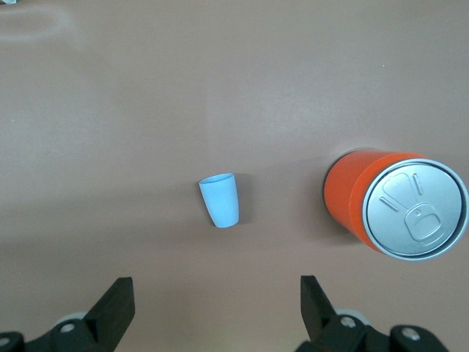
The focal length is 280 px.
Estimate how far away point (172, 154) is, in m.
0.655
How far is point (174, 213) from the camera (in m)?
0.672
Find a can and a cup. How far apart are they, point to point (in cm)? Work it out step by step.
Can: at (403, 202), depth ≈ 43.5 cm
Cup: at (218, 191), depth ≈ 58.7 cm
Difference across the image ≈ 29.4 cm
Depth difference = 58.7 - 43.5 = 15.2 cm
Distance = √(difference across the image² + depth difference²) = √(29.4² + 15.2²) = 33.1 cm
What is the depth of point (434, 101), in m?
0.610
